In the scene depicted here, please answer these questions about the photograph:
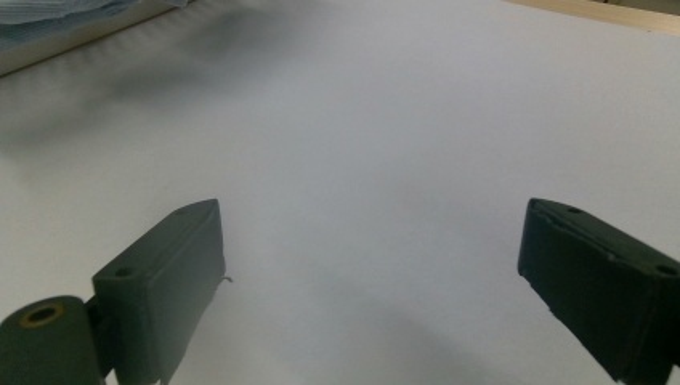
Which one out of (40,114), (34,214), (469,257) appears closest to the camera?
(469,257)

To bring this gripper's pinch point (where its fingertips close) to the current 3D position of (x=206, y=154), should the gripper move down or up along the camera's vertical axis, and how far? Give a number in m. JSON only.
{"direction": "up", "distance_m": 0.030}

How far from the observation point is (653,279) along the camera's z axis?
0.199ft

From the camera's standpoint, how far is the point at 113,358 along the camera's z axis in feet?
0.208

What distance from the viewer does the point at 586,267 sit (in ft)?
0.244

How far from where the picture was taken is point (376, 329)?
0.145 meters

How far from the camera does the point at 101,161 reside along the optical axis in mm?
223

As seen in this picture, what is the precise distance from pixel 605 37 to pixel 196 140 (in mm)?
325

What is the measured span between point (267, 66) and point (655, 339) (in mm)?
284

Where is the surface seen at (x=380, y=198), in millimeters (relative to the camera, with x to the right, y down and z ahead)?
(22, 3, 189)

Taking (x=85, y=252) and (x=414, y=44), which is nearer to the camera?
(x=85, y=252)

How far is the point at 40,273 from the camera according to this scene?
0.171 m

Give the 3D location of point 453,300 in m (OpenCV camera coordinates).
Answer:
(0.049, 0.047, 0.150)

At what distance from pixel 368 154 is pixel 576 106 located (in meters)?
0.144

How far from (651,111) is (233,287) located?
0.271 metres

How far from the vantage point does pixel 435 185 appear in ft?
0.632

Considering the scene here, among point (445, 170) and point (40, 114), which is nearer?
point (445, 170)

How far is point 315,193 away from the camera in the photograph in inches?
7.66

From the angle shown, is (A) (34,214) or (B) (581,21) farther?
(B) (581,21)

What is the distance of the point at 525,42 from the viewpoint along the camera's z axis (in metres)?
0.283

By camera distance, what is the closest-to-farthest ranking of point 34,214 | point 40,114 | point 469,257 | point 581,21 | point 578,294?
point 578,294
point 469,257
point 34,214
point 40,114
point 581,21

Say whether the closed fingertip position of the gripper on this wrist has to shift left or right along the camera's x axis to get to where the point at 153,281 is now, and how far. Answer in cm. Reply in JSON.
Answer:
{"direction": "left", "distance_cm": 4.2}

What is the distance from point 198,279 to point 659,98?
0.967 feet

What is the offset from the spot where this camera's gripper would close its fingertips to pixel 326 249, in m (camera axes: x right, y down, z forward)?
(-0.015, 0.021, 0.059)

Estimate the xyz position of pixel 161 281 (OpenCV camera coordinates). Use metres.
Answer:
(-0.034, 0.017, 0.065)

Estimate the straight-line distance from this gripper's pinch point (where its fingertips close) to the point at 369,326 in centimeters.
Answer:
6.0

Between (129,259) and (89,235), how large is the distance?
5.94 inches
